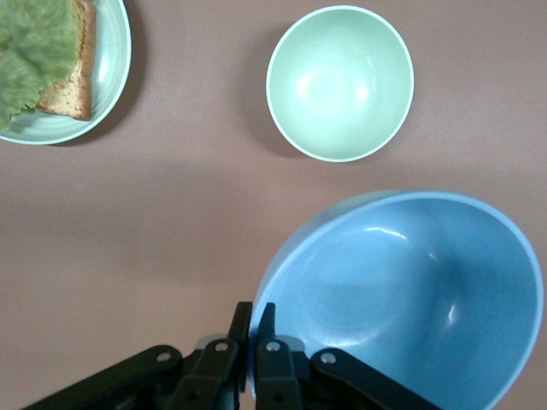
> Camera-to-bowl located at (410,300) range?
192 millimeters, roughly.
> Quick one: depth of the spot at pixel (268,398)?
The spot at pixel (268,398) sits about 86 millimeters away.
> Quick check: how far is the bowl located at (410,300) from the spot at pixel (196,190)?
It's about 253 millimeters.
